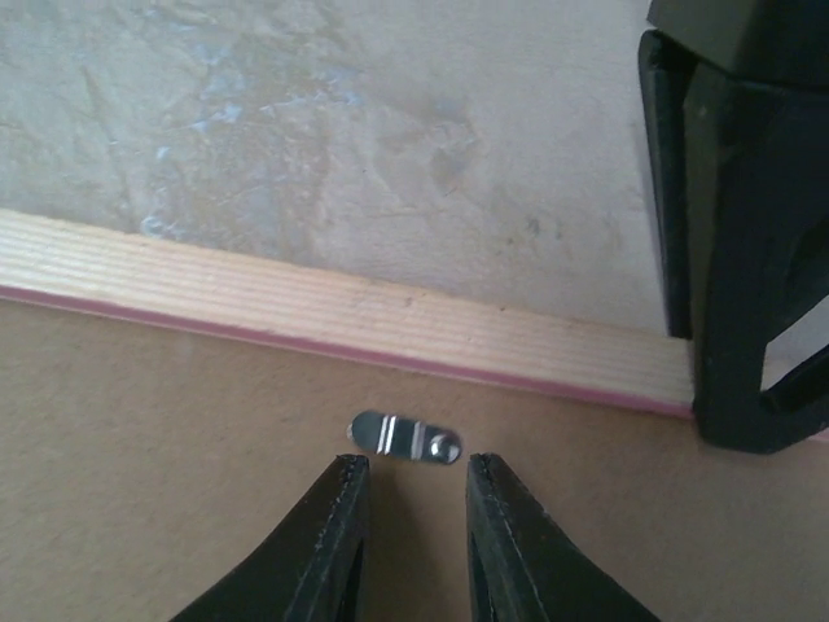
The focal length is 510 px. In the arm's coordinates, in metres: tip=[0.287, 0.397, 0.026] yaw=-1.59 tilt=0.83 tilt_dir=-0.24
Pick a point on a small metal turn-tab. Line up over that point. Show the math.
Small metal turn-tab: pixel (404, 437)
Going straight down, the gripper lands at: (403, 485)
Offset right in the picture ≈ 0.000 m
Offset up in the picture ≈ 0.010 m
Picture right, in the arm's axes = (cos(yaw), sin(yaw)) = (cos(-1.59), sin(-1.59)) = (-0.019, -1.000)
Picture up, in the arm's axes = (-sin(yaw), cos(yaw)) = (1.000, -0.019)
Move = offset right * picture right + offset up * picture up = 0.000 * (-0.019, -1.000) + 0.010 * (1.000, -0.019) = (0.010, 0.000) m
Goal = tip + move = (0.287, 0.397) + (0.010, 0.000) = (0.297, 0.397) m
Distance to move = sqrt(0.010^2 + 0.000^2) = 0.010 m
Lined up before the move (within 0.02 m)? 0.010 < 0.02, so yes
